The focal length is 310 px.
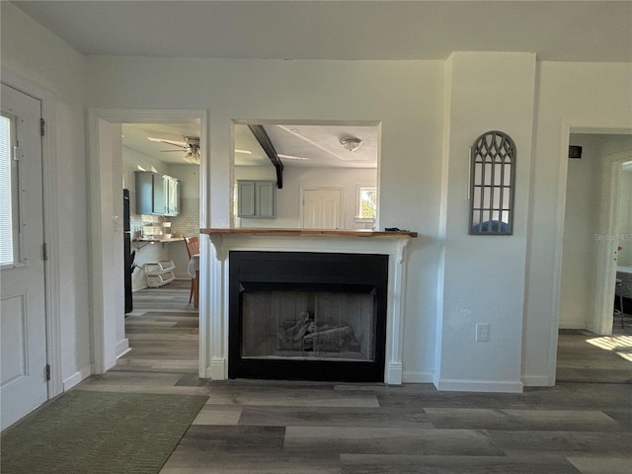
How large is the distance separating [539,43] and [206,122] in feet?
8.06

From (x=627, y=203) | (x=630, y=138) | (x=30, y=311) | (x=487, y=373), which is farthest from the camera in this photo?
(x=627, y=203)

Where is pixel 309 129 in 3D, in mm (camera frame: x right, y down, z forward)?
(-85, -1424, 4109)

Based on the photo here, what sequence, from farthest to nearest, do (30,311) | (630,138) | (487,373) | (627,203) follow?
(627,203) > (630,138) > (487,373) > (30,311)

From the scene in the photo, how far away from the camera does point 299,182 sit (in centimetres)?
695

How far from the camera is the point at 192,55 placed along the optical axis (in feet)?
7.79

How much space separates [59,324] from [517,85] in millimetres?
3784

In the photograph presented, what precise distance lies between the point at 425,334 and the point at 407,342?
16cm

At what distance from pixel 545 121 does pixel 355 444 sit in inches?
105

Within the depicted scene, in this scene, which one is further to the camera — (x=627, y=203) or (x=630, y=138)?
(x=627, y=203)

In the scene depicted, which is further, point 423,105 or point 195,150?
point 195,150

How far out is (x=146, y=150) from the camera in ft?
18.4

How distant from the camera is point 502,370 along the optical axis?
94.2 inches

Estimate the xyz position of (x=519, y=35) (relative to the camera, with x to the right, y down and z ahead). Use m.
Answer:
(1.34, -1.33, 2.03)

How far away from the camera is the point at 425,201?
247 centimetres

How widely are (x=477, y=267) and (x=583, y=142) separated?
276 centimetres

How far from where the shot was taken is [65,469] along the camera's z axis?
5.16 feet

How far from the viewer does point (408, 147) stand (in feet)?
7.99

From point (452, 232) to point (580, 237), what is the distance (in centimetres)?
263

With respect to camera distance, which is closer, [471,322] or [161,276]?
[471,322]

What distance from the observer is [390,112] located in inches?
95.2

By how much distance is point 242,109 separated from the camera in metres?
2.44

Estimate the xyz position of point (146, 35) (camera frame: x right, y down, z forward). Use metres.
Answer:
(-1.15, -1.37, 2.10)
